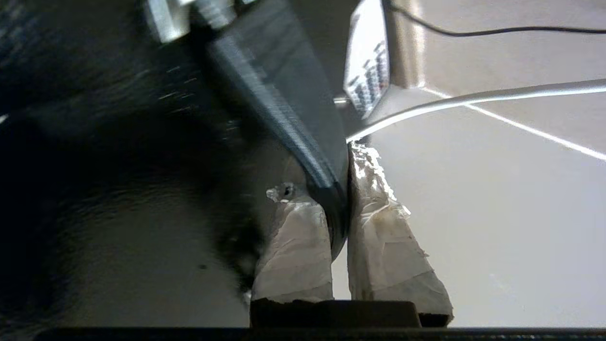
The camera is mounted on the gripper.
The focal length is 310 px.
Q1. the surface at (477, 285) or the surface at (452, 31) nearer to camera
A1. surface at (452, 31)

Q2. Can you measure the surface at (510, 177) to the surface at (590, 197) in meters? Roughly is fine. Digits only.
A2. 0.08

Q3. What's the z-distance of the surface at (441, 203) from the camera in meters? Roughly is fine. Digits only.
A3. 0.40

